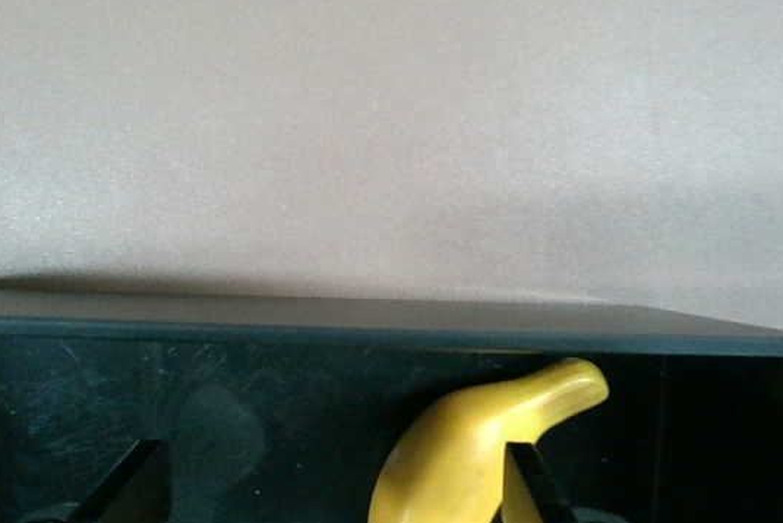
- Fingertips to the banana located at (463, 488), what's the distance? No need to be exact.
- Around 4 cm to the banana located at (463, 488).
